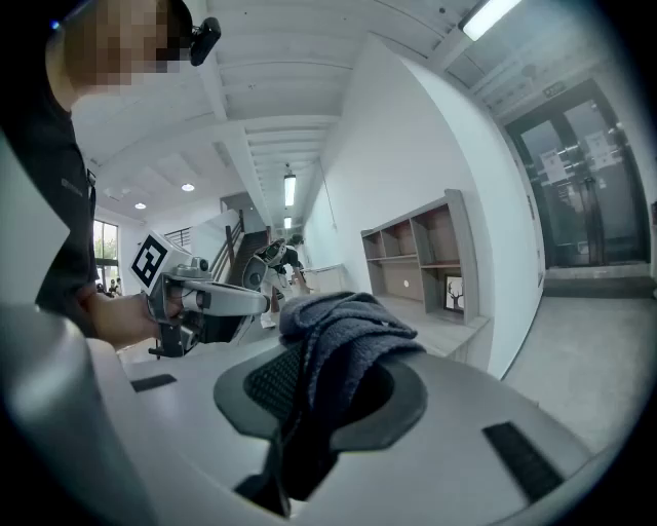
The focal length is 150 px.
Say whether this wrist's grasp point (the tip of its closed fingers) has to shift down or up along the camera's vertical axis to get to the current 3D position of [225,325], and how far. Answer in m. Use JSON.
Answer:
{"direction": "down", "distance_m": 0.043}

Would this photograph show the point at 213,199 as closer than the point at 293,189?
No

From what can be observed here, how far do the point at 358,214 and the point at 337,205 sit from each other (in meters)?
0.614

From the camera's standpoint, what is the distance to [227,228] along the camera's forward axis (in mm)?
4377

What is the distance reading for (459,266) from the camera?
0.551m

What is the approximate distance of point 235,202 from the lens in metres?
5.473

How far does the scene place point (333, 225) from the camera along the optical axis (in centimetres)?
245.5

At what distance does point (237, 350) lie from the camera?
7.1cm

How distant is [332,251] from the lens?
2.740 meters

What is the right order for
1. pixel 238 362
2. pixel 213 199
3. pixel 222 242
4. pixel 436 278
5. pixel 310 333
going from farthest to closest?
pixel 213 199
pixel 222 242
pixel 436 278
pixel 310 333
pixel 238 362

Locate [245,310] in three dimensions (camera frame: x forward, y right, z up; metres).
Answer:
(0.172, -0.098, -0.064)

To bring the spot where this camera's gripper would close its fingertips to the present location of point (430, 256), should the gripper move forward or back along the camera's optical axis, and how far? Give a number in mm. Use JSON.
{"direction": "forward", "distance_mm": 701}

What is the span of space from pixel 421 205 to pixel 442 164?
0.273 m

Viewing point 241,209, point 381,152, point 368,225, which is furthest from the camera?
point 241,209

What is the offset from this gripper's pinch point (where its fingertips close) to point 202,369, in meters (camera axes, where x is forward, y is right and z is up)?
(-0.060, -0.044, 0.007)

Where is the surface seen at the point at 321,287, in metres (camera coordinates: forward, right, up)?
(2.159, -0.063, -0.410)

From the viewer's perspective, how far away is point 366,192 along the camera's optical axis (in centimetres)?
138.9

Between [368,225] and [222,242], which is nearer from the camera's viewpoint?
[368,225]

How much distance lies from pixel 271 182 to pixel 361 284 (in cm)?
262.1

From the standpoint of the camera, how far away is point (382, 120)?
36.31 inches

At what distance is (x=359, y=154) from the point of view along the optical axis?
4.397 ft

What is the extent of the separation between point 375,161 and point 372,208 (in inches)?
16.08

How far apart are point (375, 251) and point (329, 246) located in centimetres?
149.8

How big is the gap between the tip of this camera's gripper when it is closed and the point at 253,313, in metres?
0.111

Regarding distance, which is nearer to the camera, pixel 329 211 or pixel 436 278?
pixel 436 278

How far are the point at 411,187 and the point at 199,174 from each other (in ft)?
20.620

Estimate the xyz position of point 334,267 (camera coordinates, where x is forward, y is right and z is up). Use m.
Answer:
(2.231, 0.113, -0.139)
